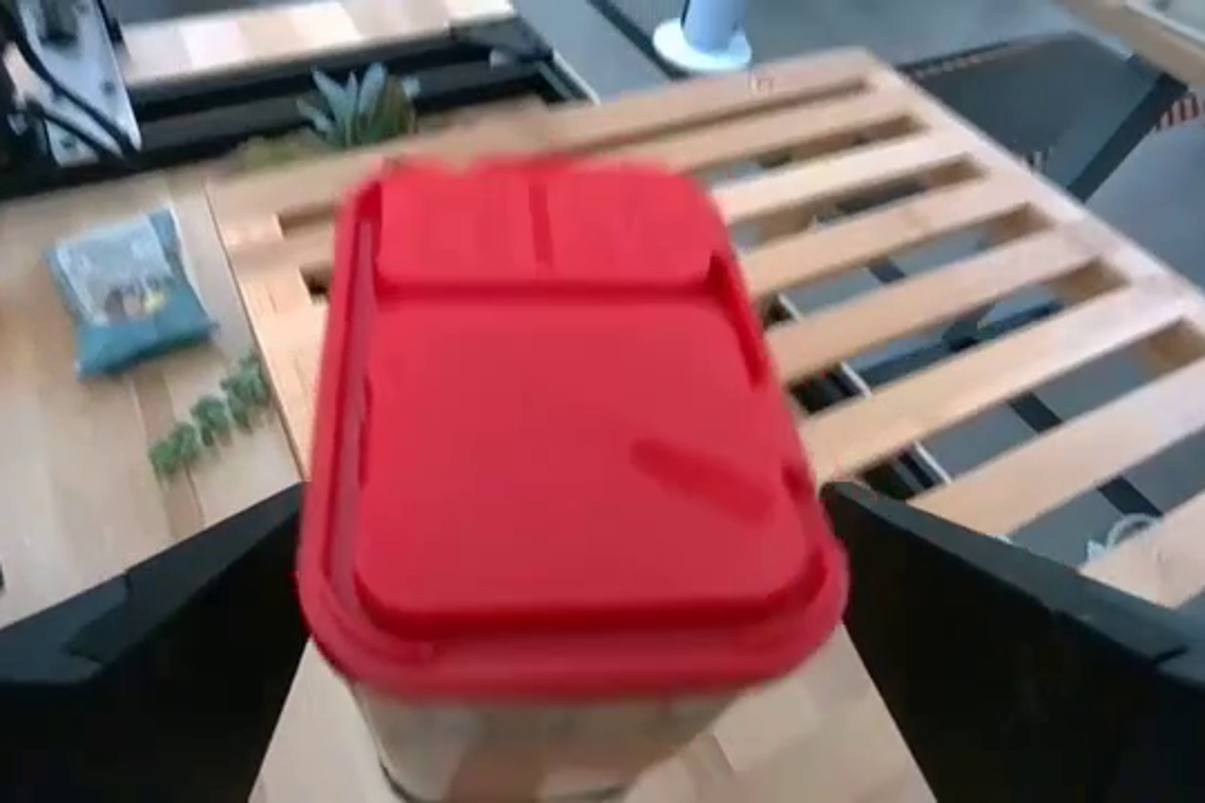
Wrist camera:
How far should the jaws open to grab the bluish packet at x=130, y=286, in centimetres? A rough figure will do.
It's about 6 centimetres across.
What is the Euclidean distance between the red tin at x=558, y=424 and the bluish packet at x=130, y=286, in centimetres? A rough figure will do.
They're about 37 centimetres apart.
Farther one, the lid at x=570, y=480 or the bluish packet at x=130, y=286?
The bluish packet.
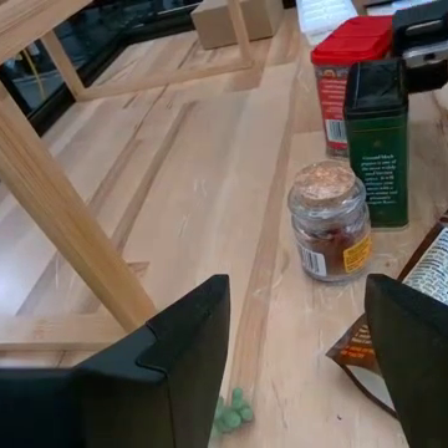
How far should the jaws open to grab the dark box at x=377, y=142, in centimetres? A rough figure will do.
It's about 3 centimetres across.
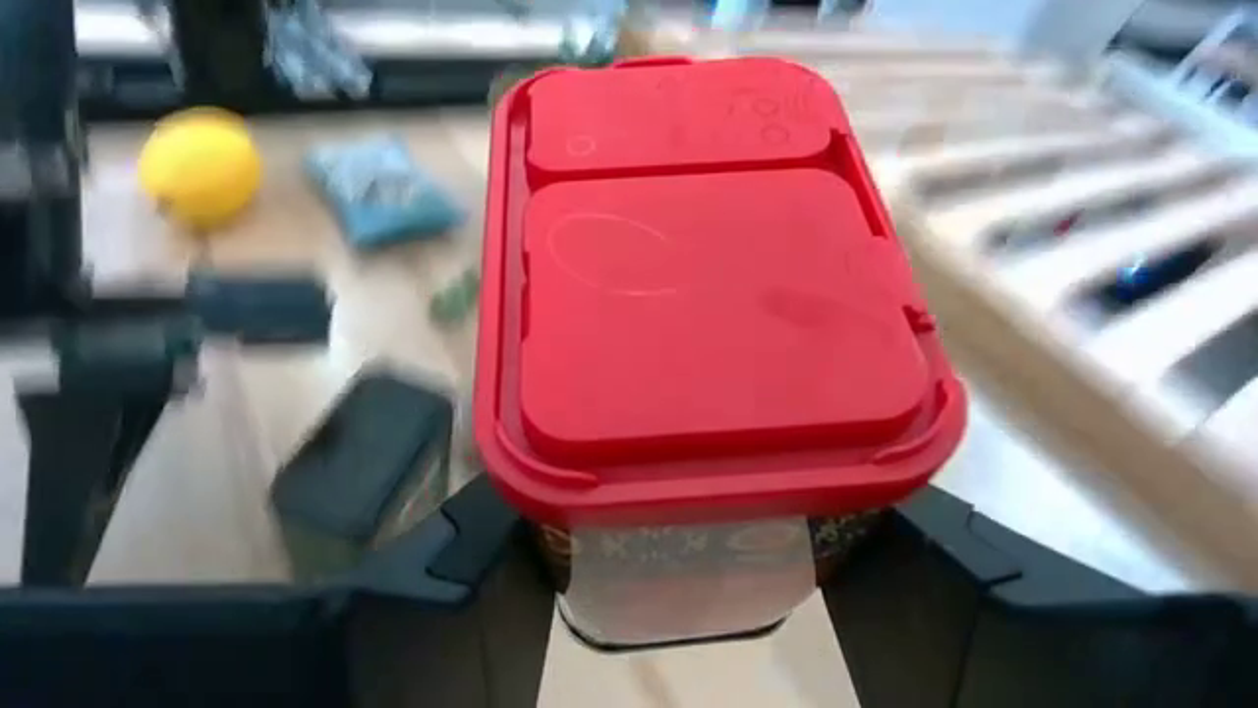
How far should the jaws open to grab the red-lidded spice tin at x=708, y=325, in centimetres? A rough figure will do.
It's about 5 centimetres across.
